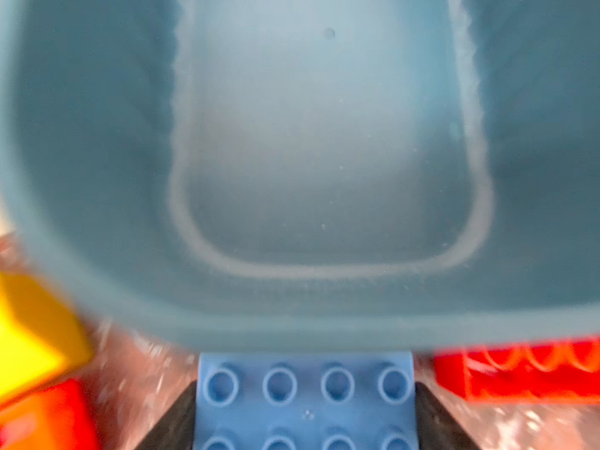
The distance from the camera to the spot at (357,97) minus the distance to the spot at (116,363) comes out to 2.4 centimetres.
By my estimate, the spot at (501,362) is 10.0 centimetres from the camera.
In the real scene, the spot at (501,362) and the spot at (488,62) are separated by 12.0 centimetres, point to point.
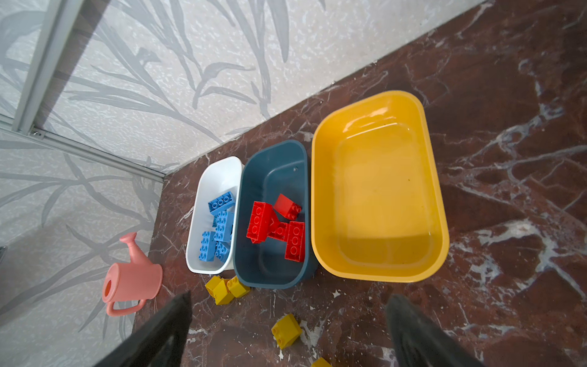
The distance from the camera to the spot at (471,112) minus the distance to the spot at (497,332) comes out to 7.1 centimetres.
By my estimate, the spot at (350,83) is 43.2 centimetres from the camera.
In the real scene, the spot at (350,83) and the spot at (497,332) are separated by 41.5 centimetres, point to point.
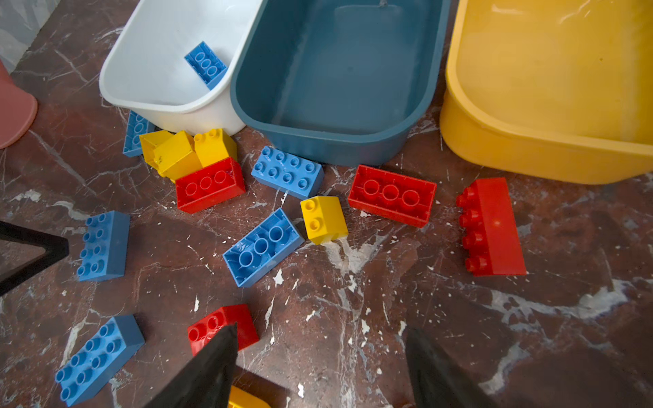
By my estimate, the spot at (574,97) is 19.9 centimetres from the camera.
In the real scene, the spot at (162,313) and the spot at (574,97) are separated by 41.8 centimetres, point to point.
